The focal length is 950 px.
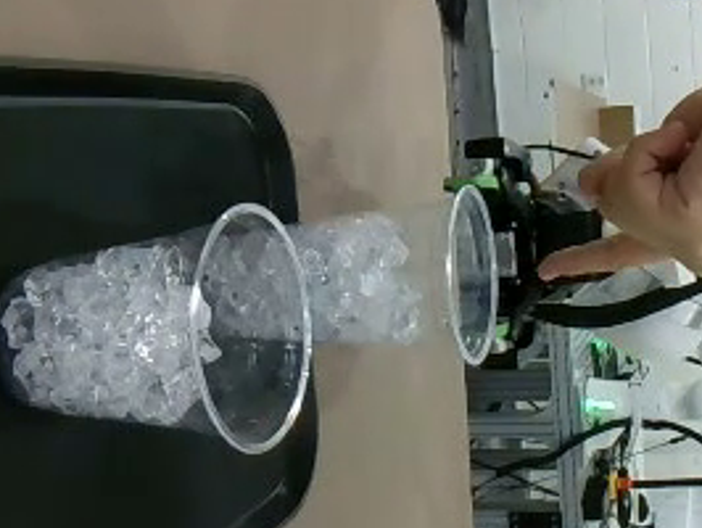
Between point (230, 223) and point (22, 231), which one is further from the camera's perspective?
point (22, 231)

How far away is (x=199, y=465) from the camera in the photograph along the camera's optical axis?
1.673ft

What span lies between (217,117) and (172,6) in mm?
72

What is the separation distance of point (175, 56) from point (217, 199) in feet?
0.286

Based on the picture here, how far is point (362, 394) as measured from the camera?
0.732m

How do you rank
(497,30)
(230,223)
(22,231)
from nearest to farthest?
(230,223), (22,231), (497,30)

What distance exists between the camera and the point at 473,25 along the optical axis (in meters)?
4.003

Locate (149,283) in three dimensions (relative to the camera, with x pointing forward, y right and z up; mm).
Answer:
(340, -73, -6)

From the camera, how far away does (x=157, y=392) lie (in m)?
0.344

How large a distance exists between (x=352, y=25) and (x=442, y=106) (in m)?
0.223

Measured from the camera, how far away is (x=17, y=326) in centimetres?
36.6

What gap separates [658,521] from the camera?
2586 millimetres

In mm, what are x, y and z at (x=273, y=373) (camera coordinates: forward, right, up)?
(387, -32, -44)

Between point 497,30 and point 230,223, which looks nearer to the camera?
point 230,223

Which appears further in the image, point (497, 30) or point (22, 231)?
point (497, 30)

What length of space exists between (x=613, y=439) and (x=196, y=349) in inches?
100.23

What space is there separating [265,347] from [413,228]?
0.348ft

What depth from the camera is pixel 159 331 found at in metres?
0.333

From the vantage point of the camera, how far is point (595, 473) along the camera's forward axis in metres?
2.633

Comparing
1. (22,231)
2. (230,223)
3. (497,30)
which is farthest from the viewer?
(497,30)

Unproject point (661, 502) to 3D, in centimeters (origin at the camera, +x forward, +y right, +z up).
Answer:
(266.0, 92.1, -70.1)

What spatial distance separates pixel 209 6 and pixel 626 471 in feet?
8.507

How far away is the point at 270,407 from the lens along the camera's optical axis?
37.7 cm
